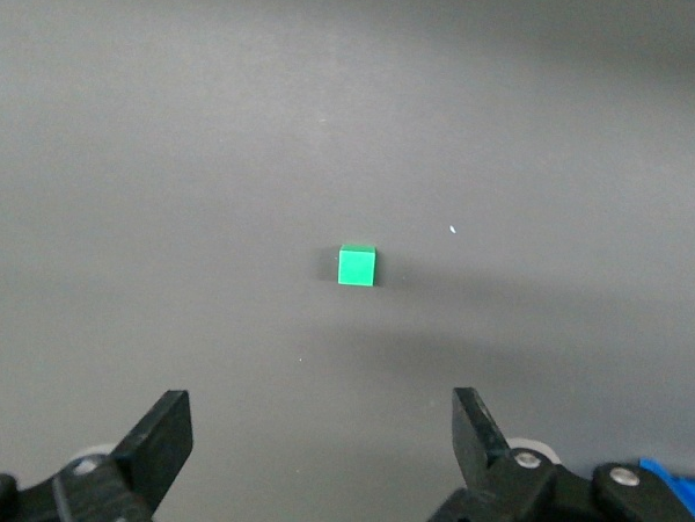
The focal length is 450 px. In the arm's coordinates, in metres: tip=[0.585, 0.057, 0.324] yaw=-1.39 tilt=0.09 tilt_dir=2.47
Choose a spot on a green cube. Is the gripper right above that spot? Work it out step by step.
Green cube: at (356, 272)
Where the gripper would land: (360, 266)
Offset right in the picture ≈ -0.005 m
Offset up in the picture ≈ -0.006 m
Picture right, in the arm's axes = (cos(yaw), sin(yaw)) = (cos(-1.39), sin(-1.39)) = (0.180, -0.984)
Picture up, in the arm's axes = (-sin(yaw), cos(yaw)) = (0.984, 0.180)
Move = offset right × picture right + offset up × picture up = -0.005 × (0.180, -0.984) + (-0.006) × (0.984, 0.180) = (-0.007, 0.004) m
New position = tip + move = (0.585, 0.057) + (-0.007, 0.004) = (0.578, 0.061) m
Length of the move = √((-0.007)² + 0.004²) = 0.008 m
Lined up (within 0.02 m)? 0.008 < 0.02, so yes
